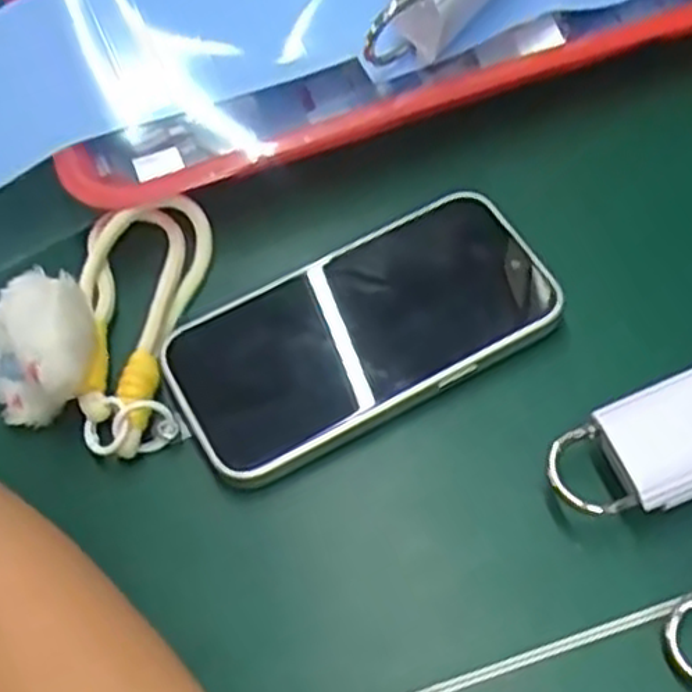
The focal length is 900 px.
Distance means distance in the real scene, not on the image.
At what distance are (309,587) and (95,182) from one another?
181mm

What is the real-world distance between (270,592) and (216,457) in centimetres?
5.3

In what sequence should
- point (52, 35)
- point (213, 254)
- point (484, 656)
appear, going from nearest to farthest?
1. point (484, 656)
2. point (213, 254)
3. point (52, 35)

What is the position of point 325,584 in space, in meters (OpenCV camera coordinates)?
(-0.007, 0.083, 0.308)

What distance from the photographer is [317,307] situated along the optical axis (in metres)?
0.355

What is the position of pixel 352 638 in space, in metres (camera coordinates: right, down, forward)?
(0.002, 0.099, 0.297)

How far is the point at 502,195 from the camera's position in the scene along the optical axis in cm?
37.8

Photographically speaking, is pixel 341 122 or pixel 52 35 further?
pixel 52 35

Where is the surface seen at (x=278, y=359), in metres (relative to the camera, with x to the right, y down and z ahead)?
(-0.025, 0.005, 0.344)

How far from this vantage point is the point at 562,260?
36.7 centimetres

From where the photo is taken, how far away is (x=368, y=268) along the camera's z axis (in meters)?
0.364

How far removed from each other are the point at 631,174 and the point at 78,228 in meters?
0.226

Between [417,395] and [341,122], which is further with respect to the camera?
[341,122]

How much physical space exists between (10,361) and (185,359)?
0.203 ft

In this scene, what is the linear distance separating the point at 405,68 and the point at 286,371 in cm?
15.0

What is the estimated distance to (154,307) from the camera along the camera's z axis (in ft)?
1.181

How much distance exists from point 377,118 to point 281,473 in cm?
15.7

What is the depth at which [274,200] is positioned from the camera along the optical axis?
15.35 inches

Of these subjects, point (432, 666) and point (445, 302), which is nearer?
point (432, 666)

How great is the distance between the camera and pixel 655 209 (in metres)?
0.380

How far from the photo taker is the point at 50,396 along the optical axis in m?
0.330

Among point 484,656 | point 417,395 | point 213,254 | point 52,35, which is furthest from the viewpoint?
point 52,35

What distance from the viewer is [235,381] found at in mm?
339
